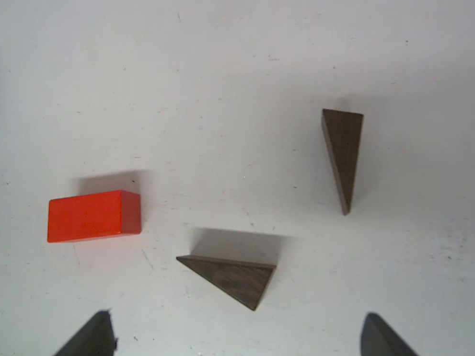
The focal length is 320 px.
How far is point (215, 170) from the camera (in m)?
0.25
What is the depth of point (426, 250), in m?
0.21
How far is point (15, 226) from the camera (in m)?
0.28
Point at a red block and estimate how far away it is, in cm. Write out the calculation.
Location: (96, 216)
Edges: (47, 221), (140, 210)
Apparent size = sqrt((140 - 47)**2 + (221 - 210)**2) = 94 px
Physical size ~ 6.7 cm
Depth = focal length * physical size / apparent size = 320 * 6.7 / 94 = 22.8 cm
